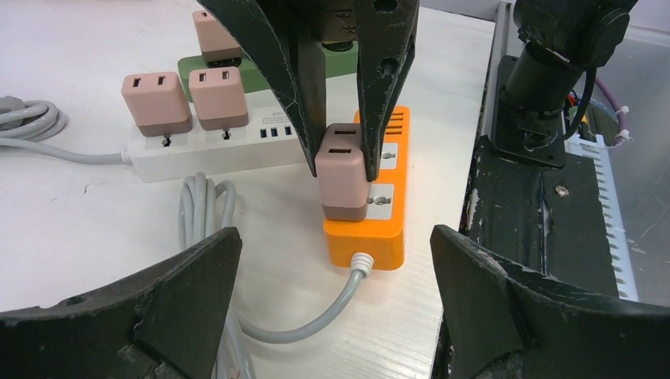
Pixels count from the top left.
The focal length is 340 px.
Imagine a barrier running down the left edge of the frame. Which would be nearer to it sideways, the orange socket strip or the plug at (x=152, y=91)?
the plug
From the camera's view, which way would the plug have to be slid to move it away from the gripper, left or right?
left
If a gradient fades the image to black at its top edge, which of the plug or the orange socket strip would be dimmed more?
the plug
